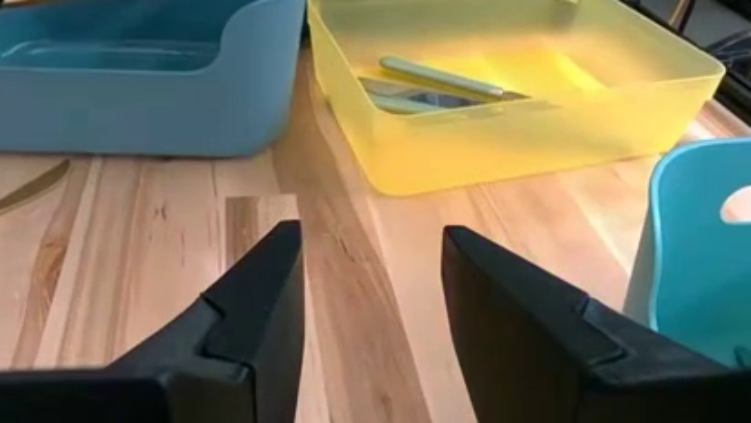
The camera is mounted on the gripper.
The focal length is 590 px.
Is the fingertip distance to the thin wooden utensil near [40, 184] shorter than 200 millimetres? -> Nope
